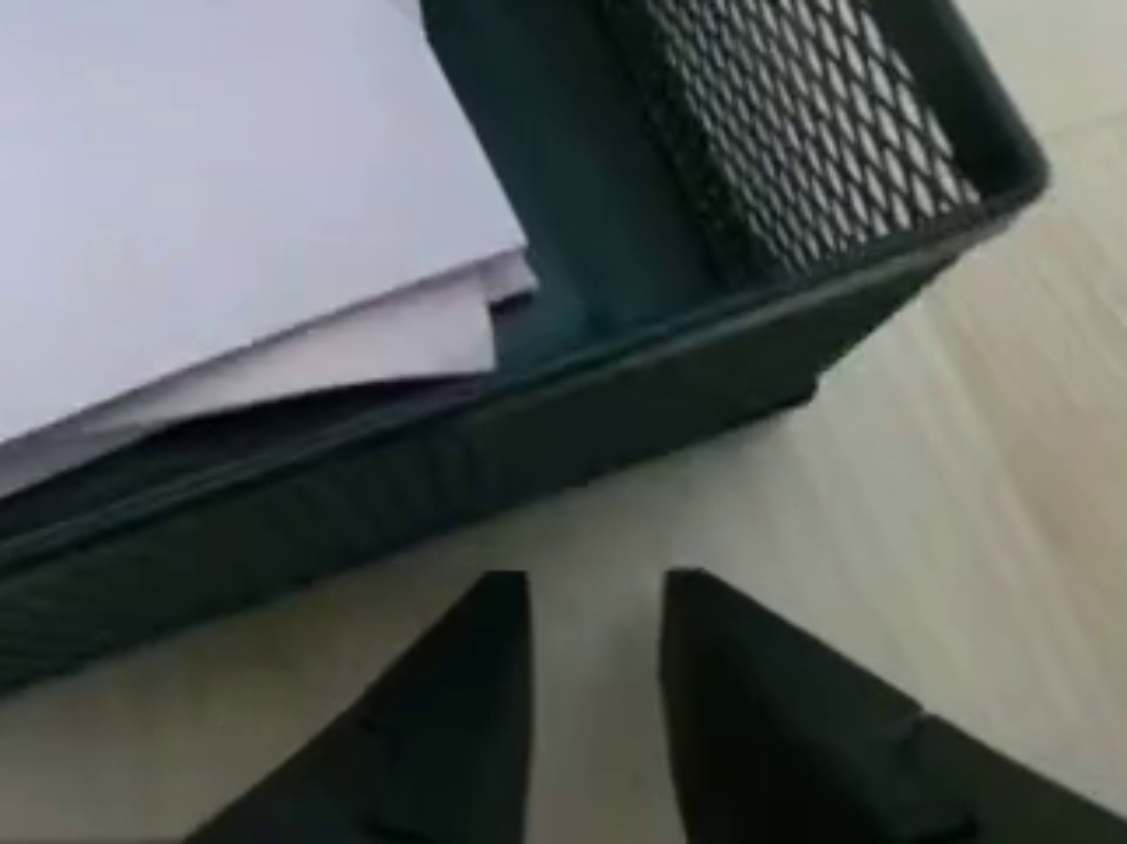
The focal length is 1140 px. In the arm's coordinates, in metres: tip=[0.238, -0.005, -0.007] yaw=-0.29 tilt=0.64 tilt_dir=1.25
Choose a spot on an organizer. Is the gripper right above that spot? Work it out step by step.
Organizer: pixel (761, 148)
Going straight down, the gripper lands at: (583, 620)
Offset right in the picture ≈ 0.015 m
Offset up in the picture ≈ 0.043 m
Picture right, in the arm's axes = (cos(yaw), sin(yaw)) = (cos(-0.29), sin(-0.29)) = (0.958, -0.286)
Picture up, in the arm's axes = (-sin(yaw), cos(yaw)) = (0.286, 0.958)
Move = offset right * picture right + offset up * picture up = 0.015 * (0.958, -0.286) + 0.043 * (0.286, 0.958) = (0.027, 0.037) m
Goal = tip + move = (0.238, -0.005) + (0.027, 0.037) = (0.265, 0.032) m
Length of the move = sqrt(0.027^2 + 0.037^2) = 0.046 m
Lined up (within 0.02 m)? 0.046 >= 0.02, so no
